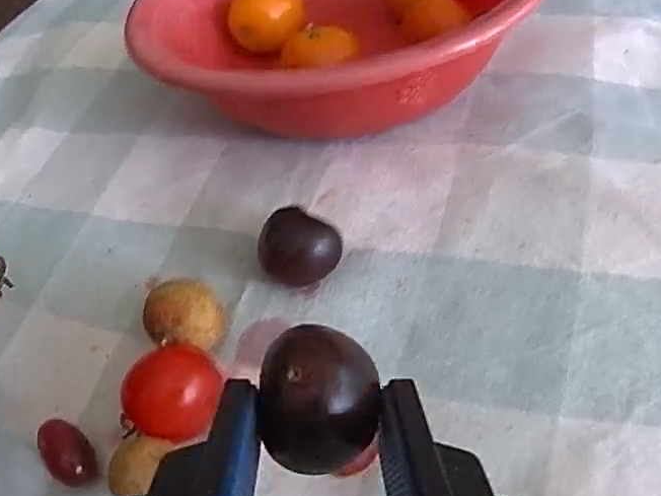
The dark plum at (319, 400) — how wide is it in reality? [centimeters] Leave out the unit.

2.3

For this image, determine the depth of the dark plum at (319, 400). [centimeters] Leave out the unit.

11.0

